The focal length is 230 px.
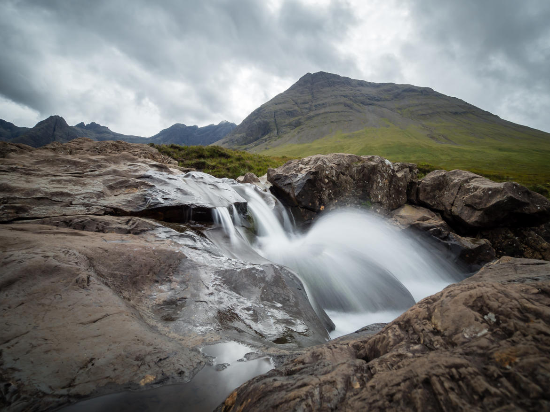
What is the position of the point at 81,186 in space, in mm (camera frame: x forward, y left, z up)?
(7542, 6373, 652)

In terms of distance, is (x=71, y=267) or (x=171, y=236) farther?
(x=171, y=236)

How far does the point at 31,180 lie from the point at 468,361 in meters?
10.9

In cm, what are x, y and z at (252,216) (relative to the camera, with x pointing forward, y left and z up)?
(1147, 110, -52)

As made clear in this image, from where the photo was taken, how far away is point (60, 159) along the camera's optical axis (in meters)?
9.47

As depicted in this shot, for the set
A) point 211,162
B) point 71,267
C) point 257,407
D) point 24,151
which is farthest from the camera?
point 211,162

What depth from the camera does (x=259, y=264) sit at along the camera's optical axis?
21.3ft

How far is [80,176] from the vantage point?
8463 mm

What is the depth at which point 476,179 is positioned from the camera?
493 inches

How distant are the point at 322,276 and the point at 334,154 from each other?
31.8 ft

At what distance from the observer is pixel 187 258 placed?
17.8 ft

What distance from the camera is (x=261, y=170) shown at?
23.6 meters

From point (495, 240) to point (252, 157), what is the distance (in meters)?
22.0

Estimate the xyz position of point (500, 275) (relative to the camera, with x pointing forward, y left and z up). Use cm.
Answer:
(346, -340, -104)

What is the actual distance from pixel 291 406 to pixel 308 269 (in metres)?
6.42

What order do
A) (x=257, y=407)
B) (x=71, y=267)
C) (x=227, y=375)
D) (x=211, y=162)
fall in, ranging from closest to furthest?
(x=257, y=407) < (x=227, y=375) < (x=71, y=267) < (x=211, y=162)

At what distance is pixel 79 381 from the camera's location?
7.44ft

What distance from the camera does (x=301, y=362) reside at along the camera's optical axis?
2.71 m

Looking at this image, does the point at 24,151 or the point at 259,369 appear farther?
the point at 24,151

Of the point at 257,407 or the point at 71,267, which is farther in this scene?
the point at 71,267

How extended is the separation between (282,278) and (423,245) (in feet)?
30.8

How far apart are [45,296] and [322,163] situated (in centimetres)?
1233

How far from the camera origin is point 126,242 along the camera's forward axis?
5.11 m
